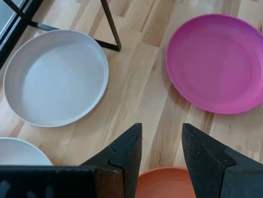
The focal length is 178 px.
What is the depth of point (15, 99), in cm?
31.5
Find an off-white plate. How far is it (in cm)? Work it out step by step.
Location: (55, 77)
Endpoints: (7, 101), (105, 56)
Apparent size = √((105 - 7)² + (101 - 56)²) = 108 px
Physical size ≈ 18.6 cm
Depth = focal length × physical size / apparent size = 178 × 18.6 / 108 = 30.7 cm
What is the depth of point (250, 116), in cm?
31.2
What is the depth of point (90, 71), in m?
0.338
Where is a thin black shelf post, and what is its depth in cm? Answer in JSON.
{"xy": [112, 27], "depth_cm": 28.0}
